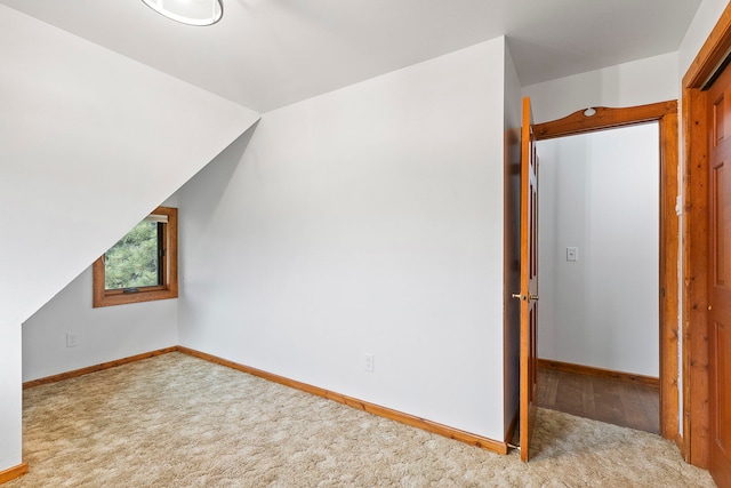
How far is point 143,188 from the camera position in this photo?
7.91 feet

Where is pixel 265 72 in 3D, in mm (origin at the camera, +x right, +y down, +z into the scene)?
(-685, -1175, 2467)

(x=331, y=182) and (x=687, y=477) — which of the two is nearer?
(x=687, y=477)

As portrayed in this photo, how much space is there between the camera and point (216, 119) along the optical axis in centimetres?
284

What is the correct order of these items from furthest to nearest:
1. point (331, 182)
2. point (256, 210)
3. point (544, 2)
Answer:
point (256, 210), point (331, 182), point (544, 2)

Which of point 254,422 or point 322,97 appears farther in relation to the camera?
point 322,97

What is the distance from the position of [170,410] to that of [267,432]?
816 mm

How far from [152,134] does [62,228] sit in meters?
0.79

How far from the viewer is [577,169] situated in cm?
331

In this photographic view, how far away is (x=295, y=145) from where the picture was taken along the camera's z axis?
297 centimetres

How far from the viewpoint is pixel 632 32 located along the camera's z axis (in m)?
1.96

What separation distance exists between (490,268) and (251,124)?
2.35 meters

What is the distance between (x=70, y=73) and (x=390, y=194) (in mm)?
1987

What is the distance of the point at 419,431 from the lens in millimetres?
2250

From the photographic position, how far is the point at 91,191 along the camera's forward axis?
217cm

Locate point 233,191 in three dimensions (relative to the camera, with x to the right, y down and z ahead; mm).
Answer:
(-1261, -502, 3438)

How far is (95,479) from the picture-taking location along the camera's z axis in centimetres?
180

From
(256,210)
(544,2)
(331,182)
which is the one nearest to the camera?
(544,2)

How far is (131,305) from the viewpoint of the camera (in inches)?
143

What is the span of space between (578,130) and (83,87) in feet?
10.2

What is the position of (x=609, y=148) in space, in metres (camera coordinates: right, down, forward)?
(2.16, -0.85, 3.18)

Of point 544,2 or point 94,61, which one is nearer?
point 544,2

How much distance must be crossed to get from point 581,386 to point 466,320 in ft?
5.35
